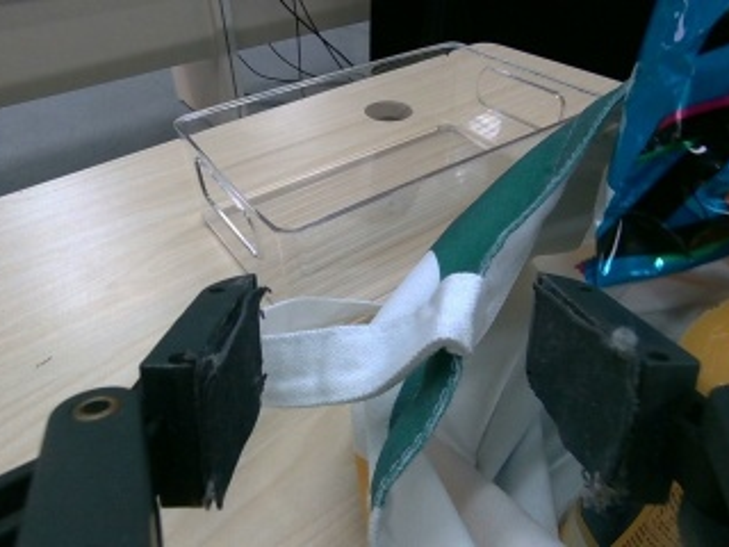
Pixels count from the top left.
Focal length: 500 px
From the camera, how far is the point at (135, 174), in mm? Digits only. 418
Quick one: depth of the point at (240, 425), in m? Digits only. 0.085
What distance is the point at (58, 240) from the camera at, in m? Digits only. 0.352
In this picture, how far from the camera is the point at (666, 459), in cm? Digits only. 7.1
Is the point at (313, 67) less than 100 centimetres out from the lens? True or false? false
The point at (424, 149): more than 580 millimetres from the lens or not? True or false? false
